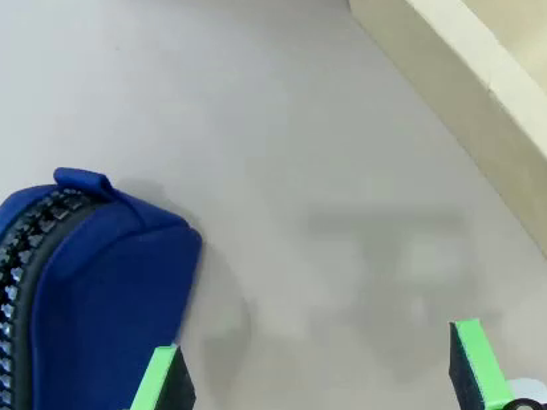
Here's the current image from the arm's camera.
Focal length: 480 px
Q: Which is closer to where the photo was taken from, pixel x=59, y=364 or pixel x=121, y=393?
A: Pixel x=59, y=364.
Q: is pixel x=347, y=220 closer than 0.1 meters to the camera
Answer yes or no.
A: No.
Q: What's the camera's distance to pixel x=375, y=174? Roughly is fine.
A: Approximately 0.25 meters.
